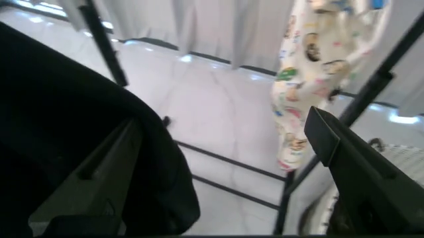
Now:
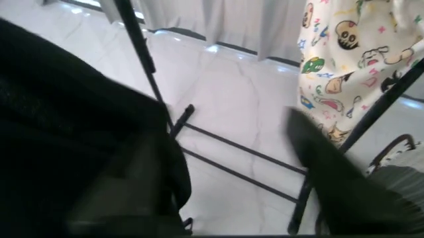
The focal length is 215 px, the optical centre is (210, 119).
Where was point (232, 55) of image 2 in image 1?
[206, 64]
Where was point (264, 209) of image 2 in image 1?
[247, 220]
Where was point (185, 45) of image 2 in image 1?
[157, 55]
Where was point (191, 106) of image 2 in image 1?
[166, 118]
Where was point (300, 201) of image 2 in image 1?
[282, 208]
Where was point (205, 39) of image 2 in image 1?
[177, 49]
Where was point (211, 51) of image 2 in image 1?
[185, 61]
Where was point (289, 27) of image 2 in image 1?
[259, 37]
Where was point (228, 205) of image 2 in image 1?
[211, 218]
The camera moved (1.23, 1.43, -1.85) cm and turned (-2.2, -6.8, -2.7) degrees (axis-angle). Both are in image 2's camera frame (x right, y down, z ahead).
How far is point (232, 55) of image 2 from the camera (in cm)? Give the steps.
In image 1: (206, 64)
Lens distortion: small
Without the rotation = (206, 64) rotated by (2.2, 6.8, 2.7) degrees = (235, 55)
Shift in x = 235 - 232 = 3 px, too small to triangulate
Depth by eye ≈ 154.6 cm
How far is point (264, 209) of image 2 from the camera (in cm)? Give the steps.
In image 1: (247, 220)
Lens distortion: small
Without the rotation = (247, 220) rotated by (2.2, 6.8, 2.7) degrees = (268, 215)
Shift in y = 215 - 209 = 6 px, too small to triangulate
Depth by eye ≈ 95.4 cm
